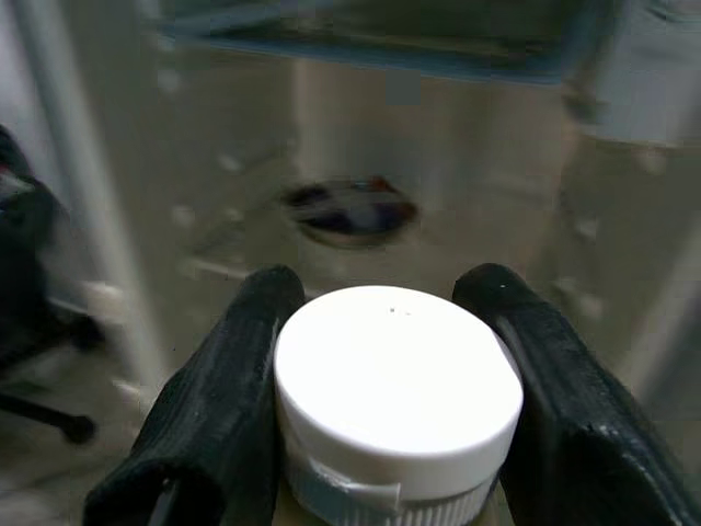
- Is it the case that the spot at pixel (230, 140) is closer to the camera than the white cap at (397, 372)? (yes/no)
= No.
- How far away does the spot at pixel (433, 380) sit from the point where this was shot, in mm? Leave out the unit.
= 63
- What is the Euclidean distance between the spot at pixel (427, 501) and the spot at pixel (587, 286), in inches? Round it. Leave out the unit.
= 14
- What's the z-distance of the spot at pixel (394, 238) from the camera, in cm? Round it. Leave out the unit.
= 50
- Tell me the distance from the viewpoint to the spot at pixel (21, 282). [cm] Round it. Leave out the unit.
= 84
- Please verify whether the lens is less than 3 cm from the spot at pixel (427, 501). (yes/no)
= No.
